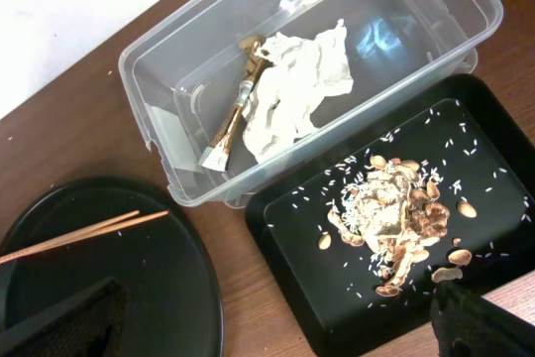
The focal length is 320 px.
[INFO] TCP advance needed to reach the shallow black rectangular tray near (350, 318): 0.178m
[INFO] fingertip centering move for the shallow black rectangular tray near (350, 318): Right by 0.077m / down by 0.208m
